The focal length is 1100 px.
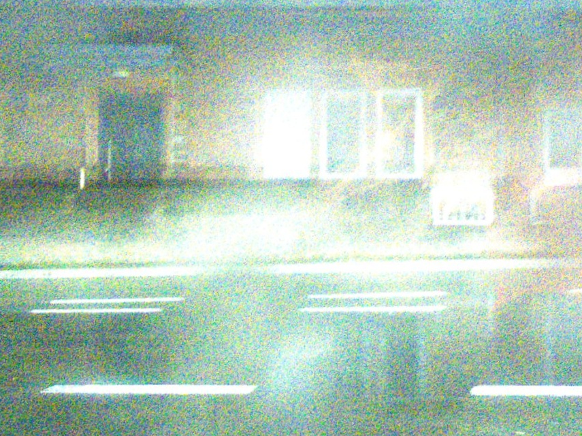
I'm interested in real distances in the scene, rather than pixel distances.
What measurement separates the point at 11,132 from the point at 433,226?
8131mm

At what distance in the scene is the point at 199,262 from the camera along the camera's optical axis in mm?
16334

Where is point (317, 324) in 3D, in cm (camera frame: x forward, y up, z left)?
(1967, -182, -48)

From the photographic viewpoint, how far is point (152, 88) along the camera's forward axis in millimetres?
19938

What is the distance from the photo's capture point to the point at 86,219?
1709 cm

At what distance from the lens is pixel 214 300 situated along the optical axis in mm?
16904

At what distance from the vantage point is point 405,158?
19.5 m

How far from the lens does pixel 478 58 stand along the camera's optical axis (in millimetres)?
19130

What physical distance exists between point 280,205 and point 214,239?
1.12 metres

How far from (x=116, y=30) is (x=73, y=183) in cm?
273

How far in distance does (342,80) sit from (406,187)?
2.14 m

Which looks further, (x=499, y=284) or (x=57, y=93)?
(x=57, y=93)

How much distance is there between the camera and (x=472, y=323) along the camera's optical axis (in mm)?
19245

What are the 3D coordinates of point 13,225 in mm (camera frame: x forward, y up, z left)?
(17179, -104, 4255)

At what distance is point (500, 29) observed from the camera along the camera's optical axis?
19.2 metres

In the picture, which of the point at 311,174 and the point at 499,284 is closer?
the point at 499,284

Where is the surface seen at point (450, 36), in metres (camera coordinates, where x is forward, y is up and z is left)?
(19.19, 3.05, -2.80)

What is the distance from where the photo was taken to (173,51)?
18.2 meters

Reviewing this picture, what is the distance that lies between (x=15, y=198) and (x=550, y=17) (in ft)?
31.4

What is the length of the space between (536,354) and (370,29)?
625 centimetres
